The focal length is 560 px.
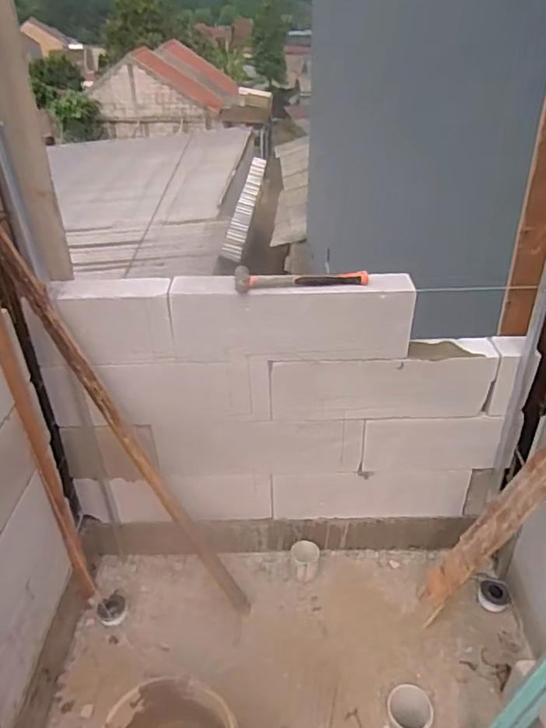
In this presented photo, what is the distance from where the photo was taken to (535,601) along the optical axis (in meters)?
1.654

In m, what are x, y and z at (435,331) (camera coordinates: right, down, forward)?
(0.578, -0.114, 1.997)

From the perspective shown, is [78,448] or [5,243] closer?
[5,243]

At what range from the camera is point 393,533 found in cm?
195.2

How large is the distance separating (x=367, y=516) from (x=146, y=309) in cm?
102.6

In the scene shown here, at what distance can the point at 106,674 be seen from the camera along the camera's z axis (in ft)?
5.409

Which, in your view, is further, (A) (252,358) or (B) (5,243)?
(A) (252,358)

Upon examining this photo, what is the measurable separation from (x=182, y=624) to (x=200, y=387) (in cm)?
76.8

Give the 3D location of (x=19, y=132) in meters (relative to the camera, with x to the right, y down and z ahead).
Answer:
(-0.584, -0.532, 1.295)

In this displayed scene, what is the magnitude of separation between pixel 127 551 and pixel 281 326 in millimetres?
1051

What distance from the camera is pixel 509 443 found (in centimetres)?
168.5

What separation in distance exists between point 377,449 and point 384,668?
637 millimetres

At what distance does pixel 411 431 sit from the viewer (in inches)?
66.63

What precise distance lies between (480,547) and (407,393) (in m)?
0.456

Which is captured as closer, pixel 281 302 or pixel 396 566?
pixel 281 302

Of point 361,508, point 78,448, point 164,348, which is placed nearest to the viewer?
point 164,348

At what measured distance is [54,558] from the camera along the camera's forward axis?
158.2cm

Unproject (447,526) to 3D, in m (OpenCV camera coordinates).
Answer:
(0.590, 0.550, 1.901)

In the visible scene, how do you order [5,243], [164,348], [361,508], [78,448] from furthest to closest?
[361,508] > [78,448] > [164,348] > [5,243]

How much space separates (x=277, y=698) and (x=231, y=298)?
1115 millimetres

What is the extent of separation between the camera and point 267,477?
180.5cm

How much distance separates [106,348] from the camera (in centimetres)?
151.7

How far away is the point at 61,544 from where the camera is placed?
161.1 centimetres
